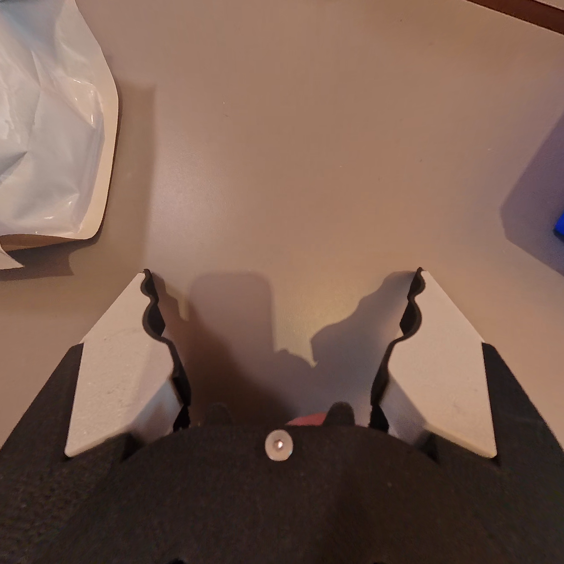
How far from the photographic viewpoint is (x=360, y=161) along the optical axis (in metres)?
0.151

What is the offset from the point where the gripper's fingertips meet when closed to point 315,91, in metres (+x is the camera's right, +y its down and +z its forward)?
(0.022, -0.112, 0.006)

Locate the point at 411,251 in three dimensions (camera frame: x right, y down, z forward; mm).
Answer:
(78, -18, 142)

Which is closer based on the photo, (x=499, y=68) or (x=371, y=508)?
(x=371, y=508)

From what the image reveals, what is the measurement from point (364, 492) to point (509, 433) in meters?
0.040

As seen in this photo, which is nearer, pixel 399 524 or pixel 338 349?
pixel 399 524

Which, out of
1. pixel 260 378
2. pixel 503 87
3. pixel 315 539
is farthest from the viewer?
pixel 503 87

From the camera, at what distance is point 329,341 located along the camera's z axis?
13.5cm

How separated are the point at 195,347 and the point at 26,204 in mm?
110

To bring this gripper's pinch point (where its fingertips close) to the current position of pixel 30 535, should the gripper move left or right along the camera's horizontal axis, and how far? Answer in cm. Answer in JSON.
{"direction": "left", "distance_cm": 4.4}

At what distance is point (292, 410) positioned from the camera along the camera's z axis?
0.130 metres

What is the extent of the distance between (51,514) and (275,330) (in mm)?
102

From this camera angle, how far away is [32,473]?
0.048 m

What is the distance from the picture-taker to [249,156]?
0.152m

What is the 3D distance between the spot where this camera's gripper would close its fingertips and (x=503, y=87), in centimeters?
18.5

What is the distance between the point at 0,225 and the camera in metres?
0.113

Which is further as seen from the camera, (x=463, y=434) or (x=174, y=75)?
(x=174, y=75)

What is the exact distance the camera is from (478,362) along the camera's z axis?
0.072 meters

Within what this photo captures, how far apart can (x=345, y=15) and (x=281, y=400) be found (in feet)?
0.850

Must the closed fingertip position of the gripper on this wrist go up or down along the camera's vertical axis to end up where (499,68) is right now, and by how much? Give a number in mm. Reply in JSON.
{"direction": "up", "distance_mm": 128}

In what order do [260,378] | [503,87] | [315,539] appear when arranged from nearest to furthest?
[315,539]
[260,378]
[503,87]

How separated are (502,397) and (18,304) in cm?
22.8

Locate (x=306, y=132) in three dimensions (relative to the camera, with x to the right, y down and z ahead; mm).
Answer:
(16, -98, 154)

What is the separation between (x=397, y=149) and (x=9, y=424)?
0.277 metres

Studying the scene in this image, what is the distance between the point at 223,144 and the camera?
15.4cm

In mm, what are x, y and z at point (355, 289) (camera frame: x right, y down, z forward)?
(43, 4, 139)

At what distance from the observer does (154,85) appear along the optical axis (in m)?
0.160
